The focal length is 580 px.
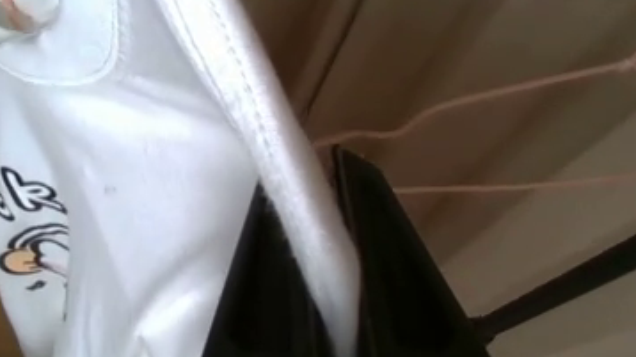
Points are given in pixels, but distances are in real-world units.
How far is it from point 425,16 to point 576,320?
55.0 cm

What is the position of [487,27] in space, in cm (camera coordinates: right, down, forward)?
(21.3, -19.0, 74.5)

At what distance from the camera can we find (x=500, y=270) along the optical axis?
102.0 cm

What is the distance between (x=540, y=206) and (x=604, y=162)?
0.14 metres

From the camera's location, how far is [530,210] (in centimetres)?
88.5

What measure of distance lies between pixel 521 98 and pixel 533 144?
73 millimetres

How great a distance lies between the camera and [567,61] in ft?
2.30

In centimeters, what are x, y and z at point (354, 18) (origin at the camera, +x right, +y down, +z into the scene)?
(5.5, -24.6, 89.7)

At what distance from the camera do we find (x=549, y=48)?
706 millimetres

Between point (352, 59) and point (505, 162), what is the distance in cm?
29.3

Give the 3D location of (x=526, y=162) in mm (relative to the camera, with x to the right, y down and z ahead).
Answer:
(295, -22, 834)

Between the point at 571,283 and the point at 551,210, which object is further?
the point at 551,210

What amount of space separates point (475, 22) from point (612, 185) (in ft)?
0.90

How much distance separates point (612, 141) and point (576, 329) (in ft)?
1.28

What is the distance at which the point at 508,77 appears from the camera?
77.0 cm

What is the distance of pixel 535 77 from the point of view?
2.438 feet

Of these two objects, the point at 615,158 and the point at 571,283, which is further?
the point at 615,158

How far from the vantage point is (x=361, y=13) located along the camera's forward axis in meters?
0.88

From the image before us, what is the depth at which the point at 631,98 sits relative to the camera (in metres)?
0.67

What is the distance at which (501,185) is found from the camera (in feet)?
2.93
